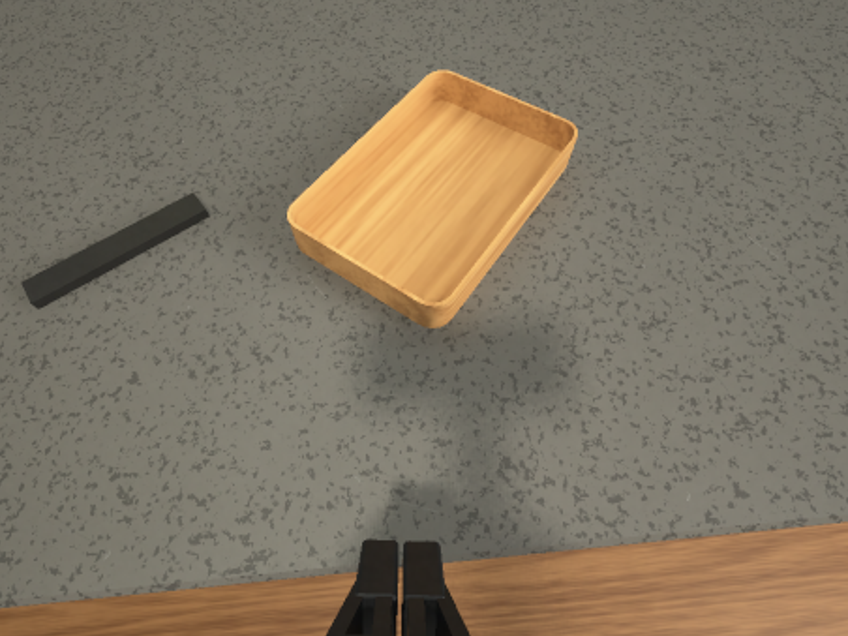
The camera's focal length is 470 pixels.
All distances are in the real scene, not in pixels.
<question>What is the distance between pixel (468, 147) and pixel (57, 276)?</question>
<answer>19.5 centimeters</answer>
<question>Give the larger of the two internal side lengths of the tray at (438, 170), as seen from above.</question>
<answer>11.6 centimeters</answer>
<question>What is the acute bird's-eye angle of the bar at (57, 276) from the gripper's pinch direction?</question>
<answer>39 deg</answer>
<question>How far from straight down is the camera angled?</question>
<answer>28 deg</answer>
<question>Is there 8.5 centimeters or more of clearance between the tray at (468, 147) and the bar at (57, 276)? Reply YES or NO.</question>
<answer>NO</answer>
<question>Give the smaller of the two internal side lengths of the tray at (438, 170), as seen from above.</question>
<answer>7.8 centimeters</answer>
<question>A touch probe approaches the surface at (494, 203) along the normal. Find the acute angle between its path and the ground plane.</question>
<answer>90 deg</answer>
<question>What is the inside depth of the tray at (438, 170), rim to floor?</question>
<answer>1.6 centimeters</answer>
